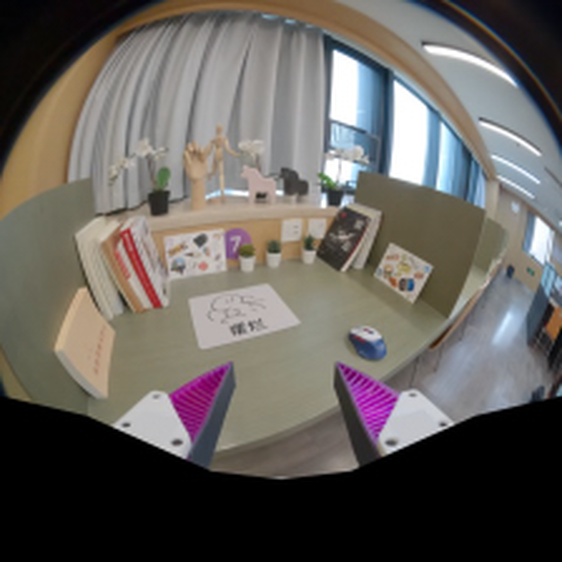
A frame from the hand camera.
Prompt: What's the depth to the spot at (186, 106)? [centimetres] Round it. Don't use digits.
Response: Sixty-seven centimetres

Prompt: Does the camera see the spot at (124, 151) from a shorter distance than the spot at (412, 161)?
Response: Yes

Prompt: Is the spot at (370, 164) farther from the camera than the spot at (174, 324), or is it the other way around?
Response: The spot at (370, 164)

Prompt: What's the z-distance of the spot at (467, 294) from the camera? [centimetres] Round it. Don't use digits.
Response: Seventy-one centimetres

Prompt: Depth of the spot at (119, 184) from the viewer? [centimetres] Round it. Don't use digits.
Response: Sixty-four centimetres

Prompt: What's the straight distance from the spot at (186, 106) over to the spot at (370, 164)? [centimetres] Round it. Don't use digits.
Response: One hundred forty-seven centimetres

